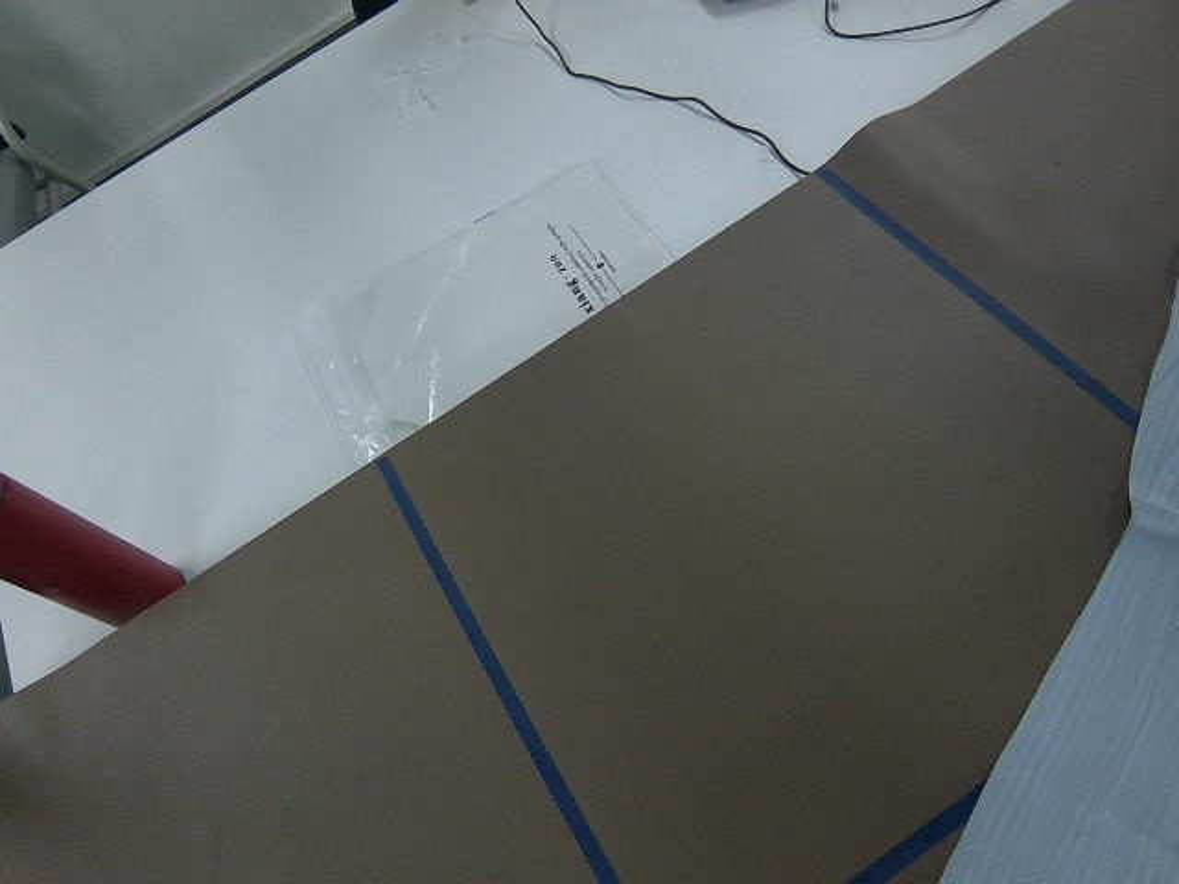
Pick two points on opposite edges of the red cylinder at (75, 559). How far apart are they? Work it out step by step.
Physical span ~ 6.2 cm
Edge pixels: (52, 602), (94, 526)
Span in the image = sqrt((94 - 52)**2 + (602 - 526)**2) = 87 px
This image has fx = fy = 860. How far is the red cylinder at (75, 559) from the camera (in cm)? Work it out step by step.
Depth = focal length * physical span / span in the image = 860 * 6.2 / 87 = 61.3 cm
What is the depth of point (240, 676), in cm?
57.5
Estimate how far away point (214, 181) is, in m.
1.01
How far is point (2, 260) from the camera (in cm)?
103.5
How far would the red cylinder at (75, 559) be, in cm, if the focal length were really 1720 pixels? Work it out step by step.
Depth = focal length * physical span / span in the image = 1720 * 6.2 / 87 = 122.6 cm
